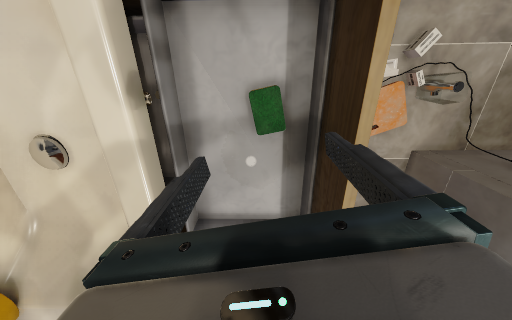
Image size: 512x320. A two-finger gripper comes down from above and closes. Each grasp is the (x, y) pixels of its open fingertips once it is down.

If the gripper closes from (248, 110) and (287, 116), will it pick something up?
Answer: Yes

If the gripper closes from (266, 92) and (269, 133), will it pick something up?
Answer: No

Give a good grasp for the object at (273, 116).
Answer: [[248, 114], [287, 105]]

